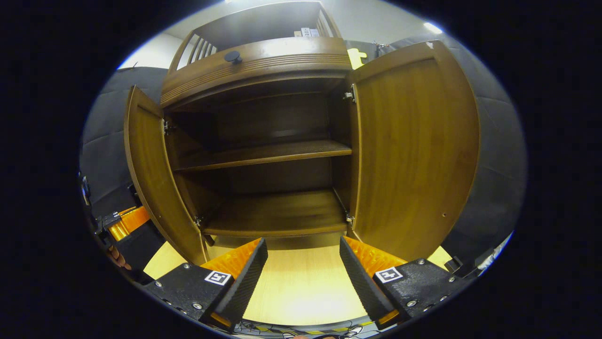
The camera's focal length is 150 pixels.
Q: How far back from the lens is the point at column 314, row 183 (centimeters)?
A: 72.5
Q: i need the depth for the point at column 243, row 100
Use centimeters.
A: 52.8
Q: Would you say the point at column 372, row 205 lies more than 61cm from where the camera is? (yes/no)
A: No.
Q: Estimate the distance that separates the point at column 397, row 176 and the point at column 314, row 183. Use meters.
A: 0.524
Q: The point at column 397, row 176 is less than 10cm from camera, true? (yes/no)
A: No.
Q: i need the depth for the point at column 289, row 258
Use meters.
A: 0.436
